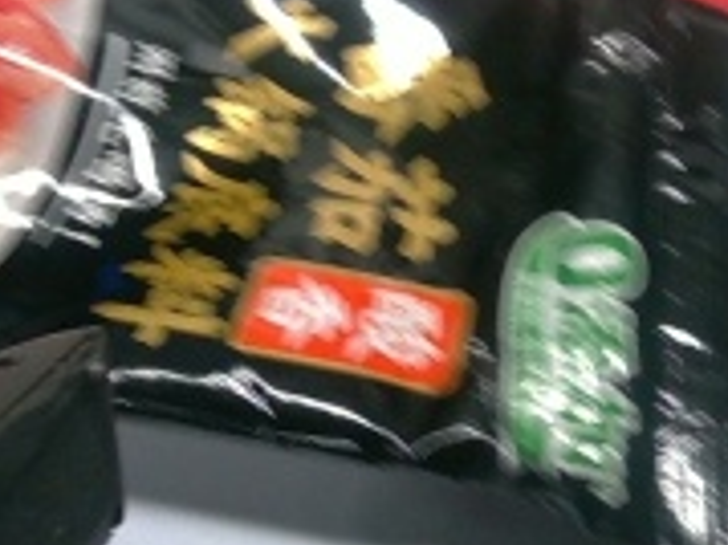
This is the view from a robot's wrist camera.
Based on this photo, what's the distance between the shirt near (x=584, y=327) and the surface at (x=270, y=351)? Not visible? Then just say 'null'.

null

